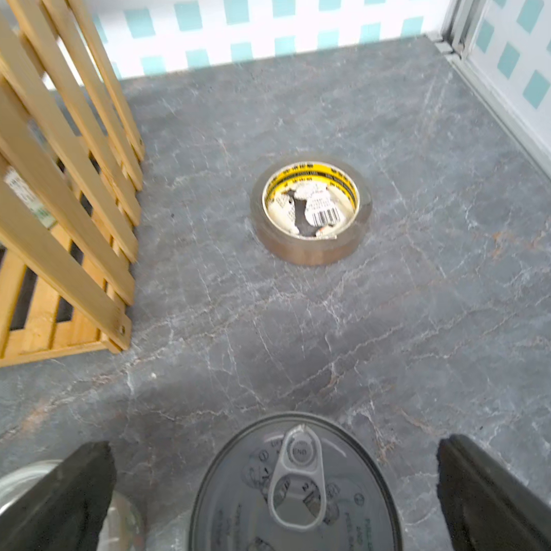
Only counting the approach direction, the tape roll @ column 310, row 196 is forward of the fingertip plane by 23 cm.
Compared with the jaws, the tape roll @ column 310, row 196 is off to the right.
